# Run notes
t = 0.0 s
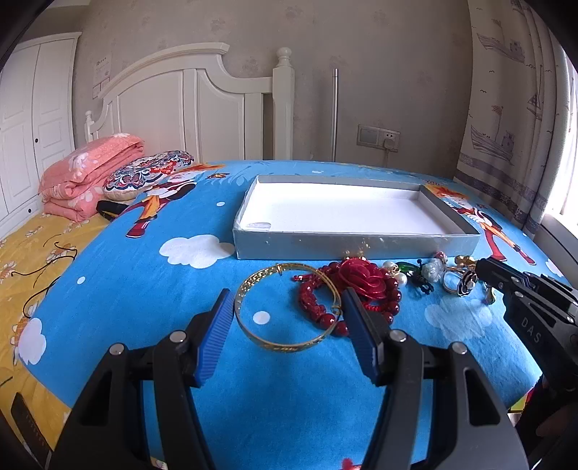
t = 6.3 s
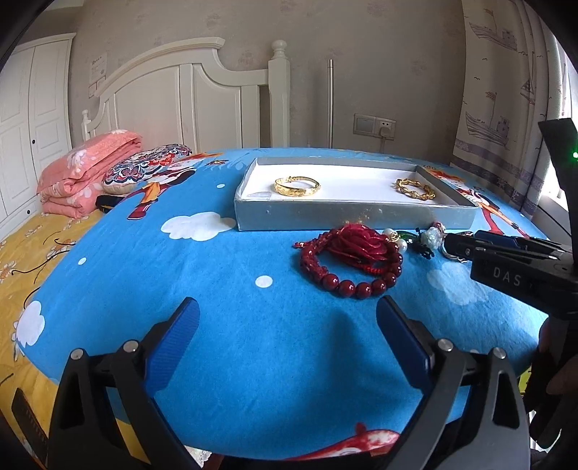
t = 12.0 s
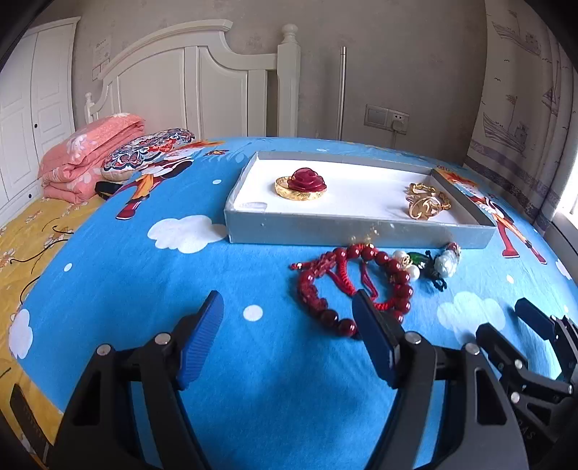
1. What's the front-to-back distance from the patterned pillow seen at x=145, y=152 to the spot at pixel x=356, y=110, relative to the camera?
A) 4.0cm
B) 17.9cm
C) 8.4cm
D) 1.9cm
B
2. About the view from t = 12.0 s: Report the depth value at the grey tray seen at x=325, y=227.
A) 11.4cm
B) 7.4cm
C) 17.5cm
C
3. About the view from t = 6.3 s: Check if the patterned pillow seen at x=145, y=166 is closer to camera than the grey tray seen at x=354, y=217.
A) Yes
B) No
B
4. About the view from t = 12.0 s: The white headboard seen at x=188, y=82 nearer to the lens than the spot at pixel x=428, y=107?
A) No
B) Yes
A
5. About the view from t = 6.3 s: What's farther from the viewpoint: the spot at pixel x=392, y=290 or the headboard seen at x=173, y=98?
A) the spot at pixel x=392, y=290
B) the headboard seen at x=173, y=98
B
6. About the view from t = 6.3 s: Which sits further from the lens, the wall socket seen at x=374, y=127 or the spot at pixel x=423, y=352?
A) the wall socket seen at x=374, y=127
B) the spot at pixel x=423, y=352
A
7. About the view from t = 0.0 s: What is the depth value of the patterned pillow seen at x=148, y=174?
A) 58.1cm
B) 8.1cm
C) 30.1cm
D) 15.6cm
A
